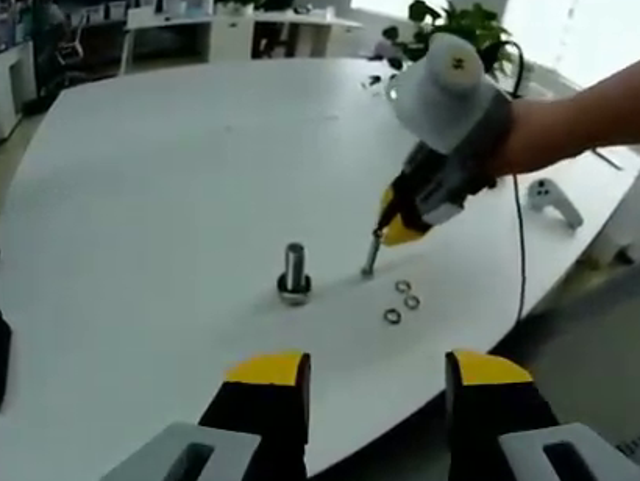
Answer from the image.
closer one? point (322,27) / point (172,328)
Point (172,328).
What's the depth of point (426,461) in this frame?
0.226 metres.
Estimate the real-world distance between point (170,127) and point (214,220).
0.332 metres.
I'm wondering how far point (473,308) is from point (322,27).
3.563 metres.
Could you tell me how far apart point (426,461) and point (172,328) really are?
0.262 metres.
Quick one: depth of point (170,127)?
0.614 metres.
